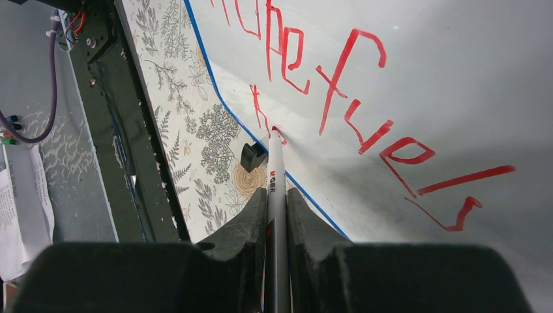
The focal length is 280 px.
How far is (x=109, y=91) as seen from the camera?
15.76 inches

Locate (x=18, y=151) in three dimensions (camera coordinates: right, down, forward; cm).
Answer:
(-48.1, -1.5, 51.4)

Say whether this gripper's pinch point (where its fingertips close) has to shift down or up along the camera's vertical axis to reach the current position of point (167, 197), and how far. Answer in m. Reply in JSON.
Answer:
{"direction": "down", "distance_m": 0.029}

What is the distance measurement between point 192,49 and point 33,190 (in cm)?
42.8

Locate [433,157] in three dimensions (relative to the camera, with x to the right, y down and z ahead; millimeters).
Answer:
(49, -1, 88)

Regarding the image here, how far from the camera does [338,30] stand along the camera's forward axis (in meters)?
0.087

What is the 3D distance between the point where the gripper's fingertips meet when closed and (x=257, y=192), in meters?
0.017

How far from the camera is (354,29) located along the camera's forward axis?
0.267 ft

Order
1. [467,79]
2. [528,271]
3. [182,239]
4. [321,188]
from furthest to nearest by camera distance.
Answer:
1. [182,239]
2. [321,188]
3. [528,271]
4. [467,79]

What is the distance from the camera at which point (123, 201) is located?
389 millimetres

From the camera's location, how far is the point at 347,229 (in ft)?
0.670

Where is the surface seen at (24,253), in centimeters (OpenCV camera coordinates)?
(-41.8, 15.5, 45.8)

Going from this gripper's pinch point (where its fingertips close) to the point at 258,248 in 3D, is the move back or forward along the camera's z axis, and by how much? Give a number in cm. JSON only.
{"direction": "back", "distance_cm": 6.4}

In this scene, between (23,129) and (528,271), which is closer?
(528,271)

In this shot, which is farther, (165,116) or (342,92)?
(165,116)

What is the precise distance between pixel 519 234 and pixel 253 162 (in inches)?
7.67

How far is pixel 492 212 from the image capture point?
0.271ft

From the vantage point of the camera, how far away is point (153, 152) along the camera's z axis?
357 mm

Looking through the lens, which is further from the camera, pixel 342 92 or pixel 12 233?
pixel 12 233

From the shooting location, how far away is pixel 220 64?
0.201 metres

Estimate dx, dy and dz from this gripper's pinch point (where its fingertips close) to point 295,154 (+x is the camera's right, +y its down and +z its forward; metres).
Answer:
(0.012, -0.022, 0.048)

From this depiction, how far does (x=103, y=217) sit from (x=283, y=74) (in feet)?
1.333

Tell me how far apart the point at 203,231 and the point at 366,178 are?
24.0 cm

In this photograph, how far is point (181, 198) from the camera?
13.26 inches

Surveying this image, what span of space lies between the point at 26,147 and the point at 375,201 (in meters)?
0.654

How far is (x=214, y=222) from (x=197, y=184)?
0.155 feet

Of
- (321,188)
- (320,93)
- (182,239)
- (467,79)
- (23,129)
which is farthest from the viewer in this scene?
(23,129)
